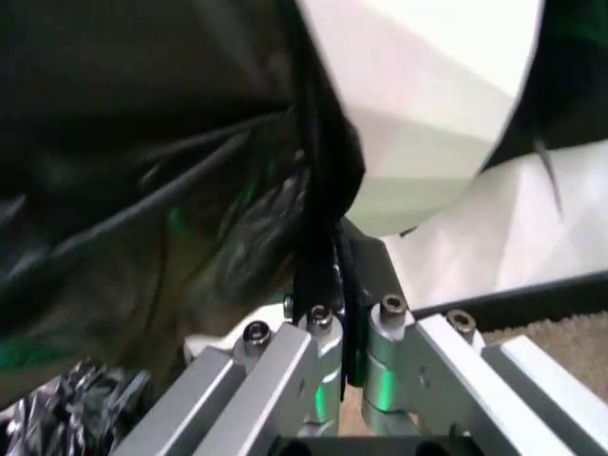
What's the as-the-crow-flies distance from the surface at (511, 142) to the surface at (435, 301)?
(A) 22.5 cm
(B) 35.7 cm
(C) 56.7 cm
(D) 89.9 cm
A

How far does the surface at (511, 142) lie from the point of view of this shot?
(A) 156.2 cm
(B) 75.2 cm
(C) 324.4 cm
(D) 36.2 cm
D

How far into the scene is the surface at (435, 301), counting from the camera?
(A) 51.1 cm
(B) 111.7 cm
A

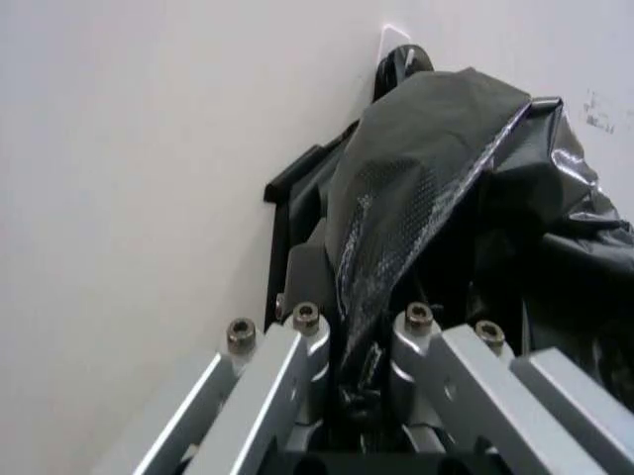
What's the as-the-crow-flies distance from the surface at (463, 98) to the surface at (296, 130)?
(A) 29.6 cm
(B) 16.3 cm
A

How far does the surface at (67, 271) lie from the point of view of this shot?
(A) 46.8 cm
(B) 31.6 cm
(C) 21.3 cm
B

How far into the scene is the surface at (505, 26), counting from the camera?
(A) 218.2 cm
(B) 106.4 cm
(C) 51.9 cm
C

